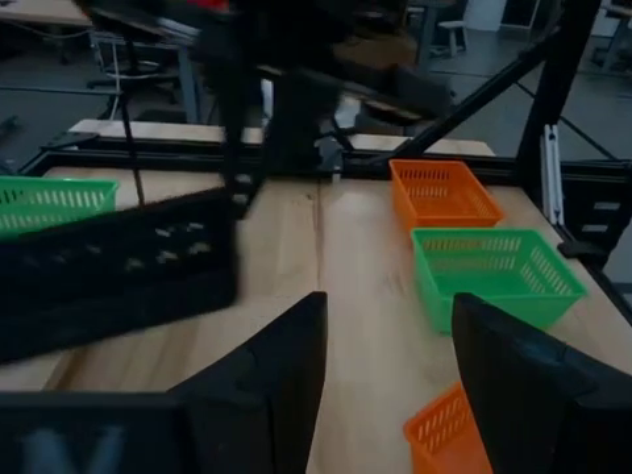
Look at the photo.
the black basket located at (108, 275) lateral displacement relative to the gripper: 107 millimeters left
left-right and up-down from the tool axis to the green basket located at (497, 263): 153 millimeters right, 141 millimeters down
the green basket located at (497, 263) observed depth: 505 millimeters
